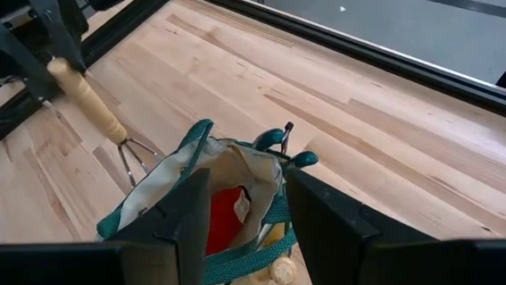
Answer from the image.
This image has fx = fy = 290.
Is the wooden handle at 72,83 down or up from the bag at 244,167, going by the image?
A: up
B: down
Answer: A: up
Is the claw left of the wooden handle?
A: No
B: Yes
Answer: A: No
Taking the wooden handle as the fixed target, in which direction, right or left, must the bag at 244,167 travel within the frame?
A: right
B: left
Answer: B: left
